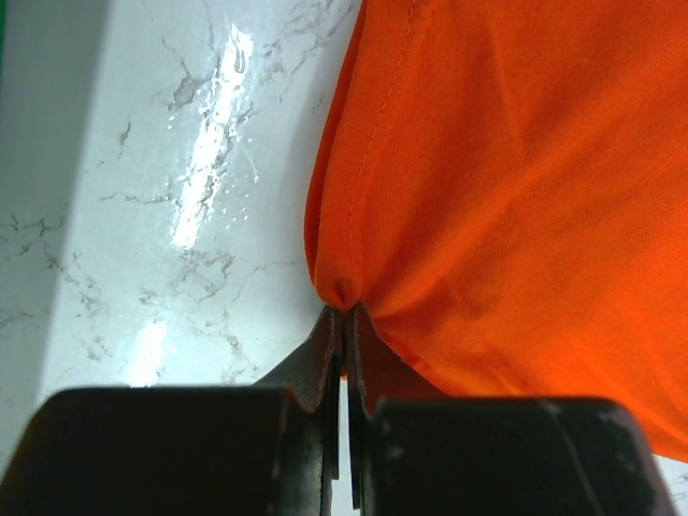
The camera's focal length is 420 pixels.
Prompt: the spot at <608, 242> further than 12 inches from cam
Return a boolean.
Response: False

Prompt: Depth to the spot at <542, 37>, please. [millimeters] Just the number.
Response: 114

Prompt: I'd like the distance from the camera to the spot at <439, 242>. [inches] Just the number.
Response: 5.4

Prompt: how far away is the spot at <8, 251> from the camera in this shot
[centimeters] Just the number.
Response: 13.1

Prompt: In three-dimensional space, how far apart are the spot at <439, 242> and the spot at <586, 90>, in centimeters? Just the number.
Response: 6.1

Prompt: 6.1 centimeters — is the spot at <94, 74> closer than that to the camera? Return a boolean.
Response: False

